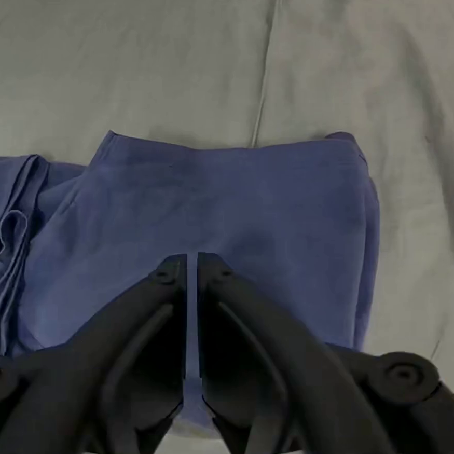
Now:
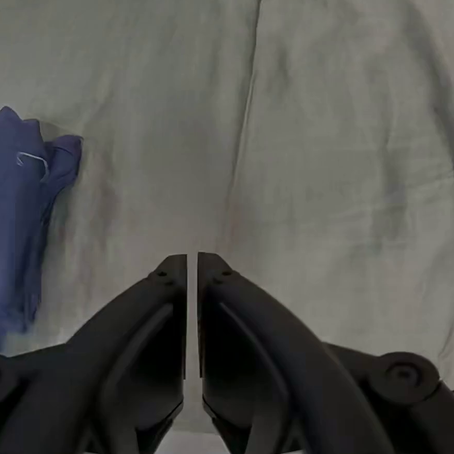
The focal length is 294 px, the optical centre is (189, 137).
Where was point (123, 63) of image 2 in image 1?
[135, 78]
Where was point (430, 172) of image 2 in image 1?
[421, 197]
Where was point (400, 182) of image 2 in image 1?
[393, 206]
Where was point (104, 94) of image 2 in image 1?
[114, 106]
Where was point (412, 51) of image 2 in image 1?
[409, 85]
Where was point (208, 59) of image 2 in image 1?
[219, 81]
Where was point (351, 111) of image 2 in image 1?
[350, 139]
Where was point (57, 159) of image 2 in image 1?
moved
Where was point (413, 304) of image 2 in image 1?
[402, 317]
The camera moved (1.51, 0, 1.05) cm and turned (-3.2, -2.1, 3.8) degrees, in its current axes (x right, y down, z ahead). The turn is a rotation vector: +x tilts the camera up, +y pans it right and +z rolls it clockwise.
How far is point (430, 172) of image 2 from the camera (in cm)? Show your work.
Same point in image 1: (421, 197)
Lens distortion: too large to triangulate
Estimated depth: about 14.0 cm
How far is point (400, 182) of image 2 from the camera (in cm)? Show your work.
Same point in image 1: (393, 206)
Lens distortion: too large to triangulate
Estimated depth: about 14.4 cm
